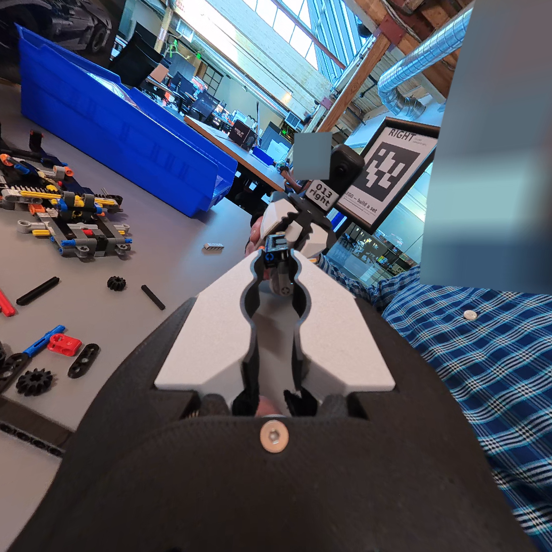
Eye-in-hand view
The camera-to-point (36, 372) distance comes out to 124 mm.
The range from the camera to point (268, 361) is 248 mm.
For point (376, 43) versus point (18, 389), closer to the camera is point (18, 389).
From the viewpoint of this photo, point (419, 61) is 2662 mm away.
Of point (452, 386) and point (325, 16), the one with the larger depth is point (325, 16).
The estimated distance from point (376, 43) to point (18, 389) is 4629 mm.
